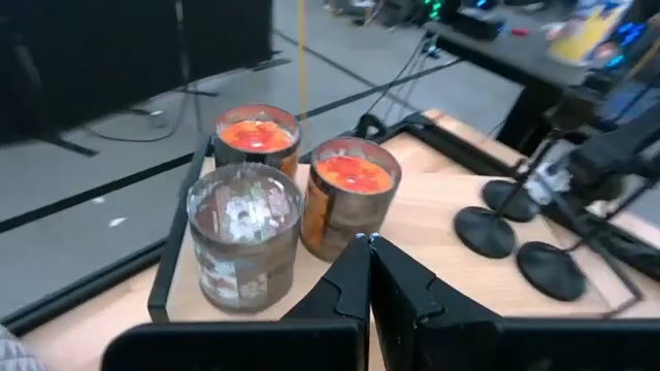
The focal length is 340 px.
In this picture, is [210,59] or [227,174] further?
[210,59]

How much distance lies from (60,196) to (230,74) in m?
1.540

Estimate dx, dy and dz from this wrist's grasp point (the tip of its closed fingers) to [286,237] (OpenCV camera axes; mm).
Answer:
(-40, 12, 104)

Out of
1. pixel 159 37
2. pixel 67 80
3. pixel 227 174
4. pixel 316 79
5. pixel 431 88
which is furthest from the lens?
pixel 431 88

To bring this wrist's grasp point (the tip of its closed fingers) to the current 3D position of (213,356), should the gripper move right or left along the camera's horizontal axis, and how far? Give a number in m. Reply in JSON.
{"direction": "left", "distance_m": 0.023}

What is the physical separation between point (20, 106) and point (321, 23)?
127.25 inches

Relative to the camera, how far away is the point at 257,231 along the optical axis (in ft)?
0.719

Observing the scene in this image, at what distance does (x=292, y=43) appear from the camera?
3360 mm

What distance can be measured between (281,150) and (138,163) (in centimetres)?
180.7

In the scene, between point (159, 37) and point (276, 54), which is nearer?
point (159, 37)

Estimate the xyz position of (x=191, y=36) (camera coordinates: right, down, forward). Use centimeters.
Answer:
(-92.5, -99.8, 216.8)

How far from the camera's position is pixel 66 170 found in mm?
1665

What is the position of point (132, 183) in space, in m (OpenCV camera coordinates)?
(-1.004, -0.026, 1.663)

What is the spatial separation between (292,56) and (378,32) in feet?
4.919

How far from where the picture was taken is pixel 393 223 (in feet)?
1.165

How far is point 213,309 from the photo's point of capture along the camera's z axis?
0.831 feet

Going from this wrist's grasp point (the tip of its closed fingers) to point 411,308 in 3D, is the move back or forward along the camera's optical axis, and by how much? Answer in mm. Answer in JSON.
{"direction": "back", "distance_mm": 47}

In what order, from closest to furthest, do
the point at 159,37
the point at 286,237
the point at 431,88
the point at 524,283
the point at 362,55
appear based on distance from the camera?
the point at 286,237
the point at 524,283
the point at 159,37
the point at 431,88
the point at 362,55

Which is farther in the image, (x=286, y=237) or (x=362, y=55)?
(x=362, y=55)

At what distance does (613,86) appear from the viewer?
289 mm

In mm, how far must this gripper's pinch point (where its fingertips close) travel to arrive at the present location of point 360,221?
157

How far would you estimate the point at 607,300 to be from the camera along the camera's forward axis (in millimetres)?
325

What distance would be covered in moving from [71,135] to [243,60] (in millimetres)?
1323

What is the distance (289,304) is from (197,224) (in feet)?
0.350

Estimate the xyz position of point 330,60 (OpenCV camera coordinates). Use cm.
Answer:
(-2.2, -125.3, 324.2)

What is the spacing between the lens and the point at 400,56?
362.8cm

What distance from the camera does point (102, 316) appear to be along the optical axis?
374 millimetres
